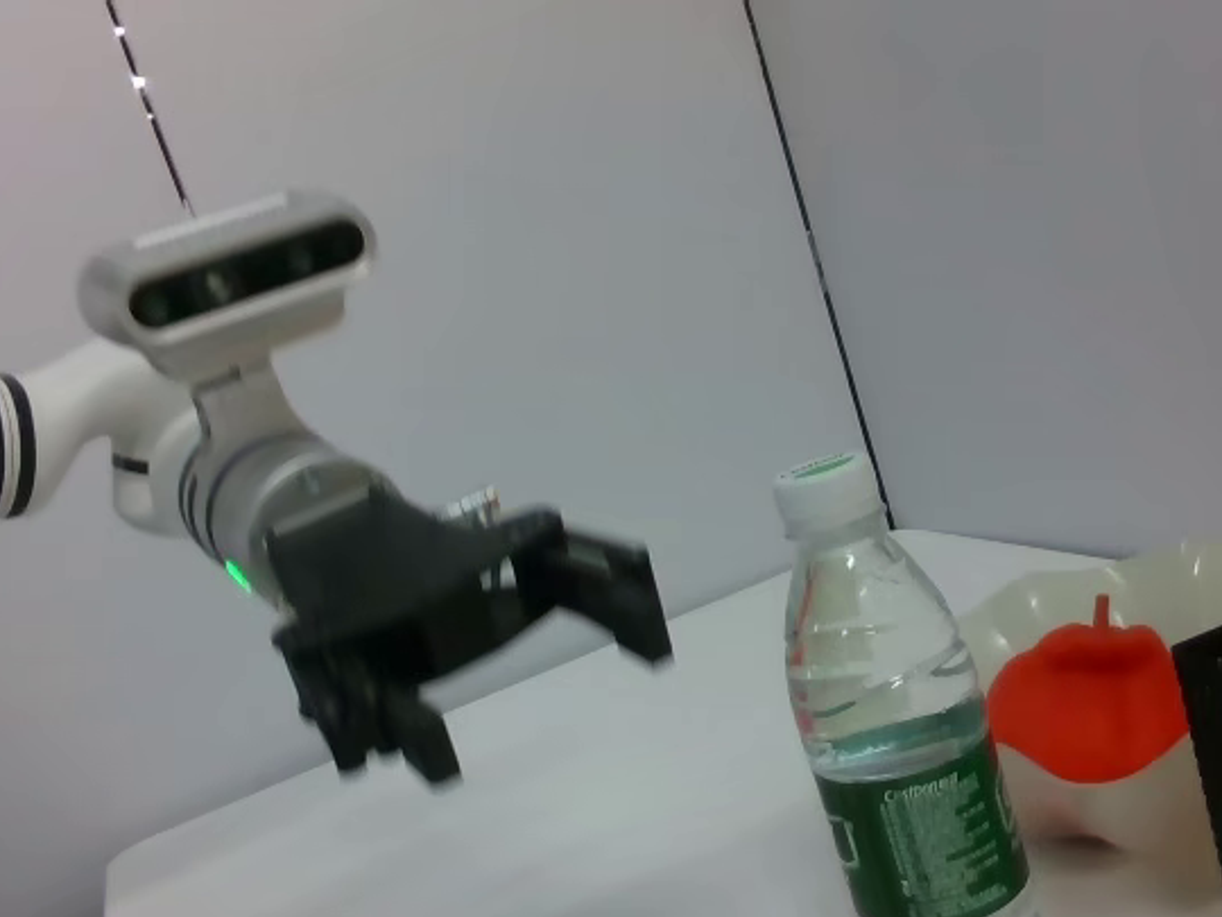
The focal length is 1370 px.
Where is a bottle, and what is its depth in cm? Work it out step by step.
Pixel: (888, 703)
Edge pixels: (808, 754), (983, 702)
Apparent size = √((983 - 808)² + (754 - 702)²) = 183 px
True size ≈ 5.8 cm
Distance from the camera = focal length × true size / apparent size = 1370 × 5.8 / 183 = 43.4 cm
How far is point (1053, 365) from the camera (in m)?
0.805
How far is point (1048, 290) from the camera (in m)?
0.784
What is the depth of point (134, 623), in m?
0.880
